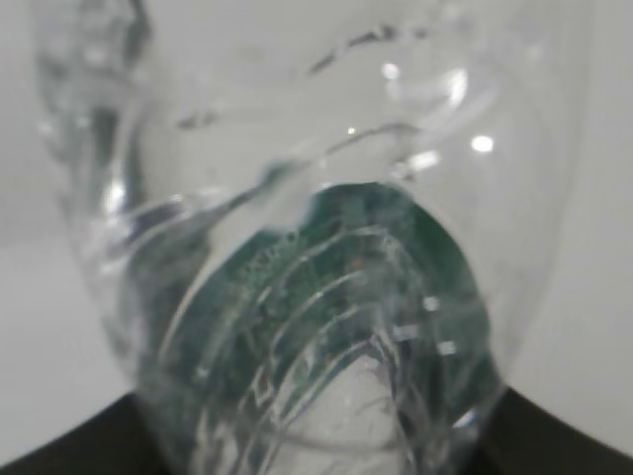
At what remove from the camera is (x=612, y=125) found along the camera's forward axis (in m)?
0.293

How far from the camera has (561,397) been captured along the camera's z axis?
0.933ft

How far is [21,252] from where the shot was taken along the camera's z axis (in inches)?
8.23

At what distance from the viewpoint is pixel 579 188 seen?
11.50 inches

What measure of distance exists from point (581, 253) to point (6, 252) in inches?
11.72

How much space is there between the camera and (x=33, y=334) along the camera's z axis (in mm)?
225

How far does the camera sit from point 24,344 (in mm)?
223

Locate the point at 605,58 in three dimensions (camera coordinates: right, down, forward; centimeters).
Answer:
(17.3, -9.7, 29.5)

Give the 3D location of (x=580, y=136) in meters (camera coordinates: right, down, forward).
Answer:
(0.157, -0.050, 0.295)

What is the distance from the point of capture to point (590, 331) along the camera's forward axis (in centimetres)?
28.4

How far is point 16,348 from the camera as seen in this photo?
8.67 inches

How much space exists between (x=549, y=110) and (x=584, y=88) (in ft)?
0.076

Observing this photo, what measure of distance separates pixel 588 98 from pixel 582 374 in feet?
0.536

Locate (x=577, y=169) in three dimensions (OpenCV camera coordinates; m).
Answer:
(0.155, -0.030, 0.293)

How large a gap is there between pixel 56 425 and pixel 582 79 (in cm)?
35.3

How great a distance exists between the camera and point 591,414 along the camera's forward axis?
0.281 meters
